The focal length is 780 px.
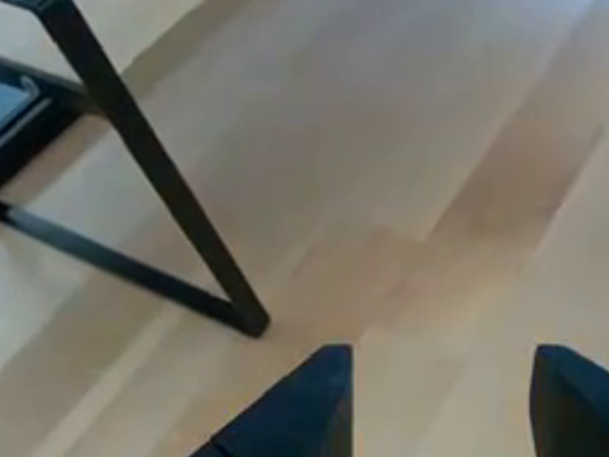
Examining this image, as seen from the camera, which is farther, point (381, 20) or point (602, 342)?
point (381, 20)

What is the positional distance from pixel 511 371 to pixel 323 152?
0.543ft

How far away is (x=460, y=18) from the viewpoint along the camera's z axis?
1.545ft

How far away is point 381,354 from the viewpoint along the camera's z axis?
1.066 feet

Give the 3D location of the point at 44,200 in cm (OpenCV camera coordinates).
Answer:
(-14.2, -1.5, 44.4)

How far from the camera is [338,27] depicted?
493 millimetres

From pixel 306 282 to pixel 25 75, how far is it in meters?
0.16

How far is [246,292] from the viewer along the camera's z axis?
1.066ft

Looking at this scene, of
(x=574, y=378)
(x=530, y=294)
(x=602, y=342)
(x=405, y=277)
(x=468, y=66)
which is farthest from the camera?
(x=468, y=66)

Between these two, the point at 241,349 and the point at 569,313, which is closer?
the point at 569,313

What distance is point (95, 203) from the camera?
1.417 ft

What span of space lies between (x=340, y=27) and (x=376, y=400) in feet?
0.88

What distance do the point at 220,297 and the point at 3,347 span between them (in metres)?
0.11

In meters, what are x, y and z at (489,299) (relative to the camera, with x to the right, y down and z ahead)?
(0.081, 0.031, 0.331)

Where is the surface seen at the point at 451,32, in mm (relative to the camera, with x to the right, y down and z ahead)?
(89, -117, 464)

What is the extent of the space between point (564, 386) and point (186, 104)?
408mm

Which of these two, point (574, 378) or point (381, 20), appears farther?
point (381, 20)

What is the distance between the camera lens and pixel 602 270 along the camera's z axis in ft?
1.07

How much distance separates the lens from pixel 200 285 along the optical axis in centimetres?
37.5

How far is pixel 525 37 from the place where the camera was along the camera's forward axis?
44.6 cm

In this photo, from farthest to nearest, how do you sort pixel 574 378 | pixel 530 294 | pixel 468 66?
pixel 468 66, pixel 530 294, pixel 574 378

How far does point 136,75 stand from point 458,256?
0.555ft

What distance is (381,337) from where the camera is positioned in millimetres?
330
